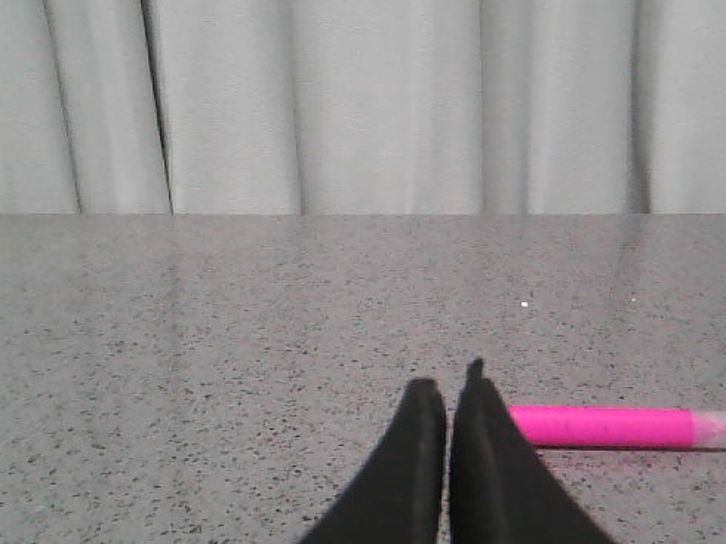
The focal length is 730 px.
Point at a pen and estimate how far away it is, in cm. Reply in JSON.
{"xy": [634, 427], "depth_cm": 30.4}
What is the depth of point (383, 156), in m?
0.631
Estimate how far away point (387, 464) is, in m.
0.085
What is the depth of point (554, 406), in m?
0.313
